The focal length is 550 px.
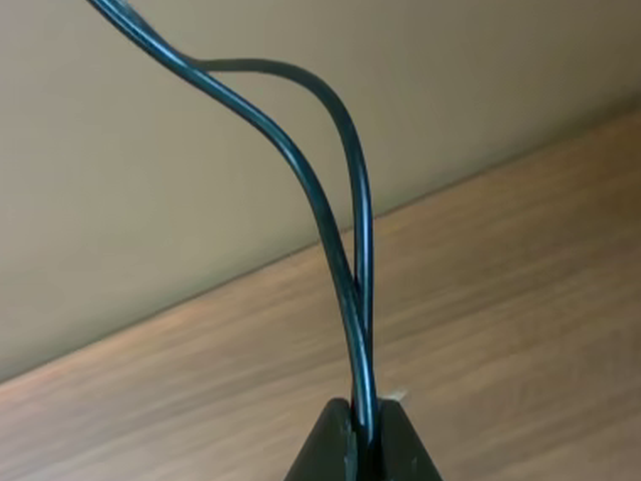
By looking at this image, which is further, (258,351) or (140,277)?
(140,277)

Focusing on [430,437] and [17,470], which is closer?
[430,437]

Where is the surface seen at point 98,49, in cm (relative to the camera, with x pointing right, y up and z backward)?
(-13.7, 11.9, -34.9)

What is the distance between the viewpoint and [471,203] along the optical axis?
511 millimetres

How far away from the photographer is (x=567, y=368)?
1.315ft

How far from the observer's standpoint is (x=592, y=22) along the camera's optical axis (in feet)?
1.49

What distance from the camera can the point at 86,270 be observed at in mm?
488

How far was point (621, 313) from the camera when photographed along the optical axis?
0.41 meters

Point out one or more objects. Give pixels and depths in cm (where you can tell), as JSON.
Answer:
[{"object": "cables", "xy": [348, 210]}, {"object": "pale wall", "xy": [85, 176], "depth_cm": 41.8}]

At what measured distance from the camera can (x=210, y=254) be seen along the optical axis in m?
0.52

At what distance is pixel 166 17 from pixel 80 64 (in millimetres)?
62

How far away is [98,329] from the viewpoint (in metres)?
0.55

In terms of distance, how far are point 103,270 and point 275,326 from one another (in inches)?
6.20

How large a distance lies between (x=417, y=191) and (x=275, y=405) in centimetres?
24.7

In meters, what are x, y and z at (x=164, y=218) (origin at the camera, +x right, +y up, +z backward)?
(-0.130, 0.019, -0.472)

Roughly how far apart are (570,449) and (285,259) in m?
0.29

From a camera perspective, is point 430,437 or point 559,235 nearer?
point 430,437

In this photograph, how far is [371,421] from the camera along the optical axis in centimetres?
8.3
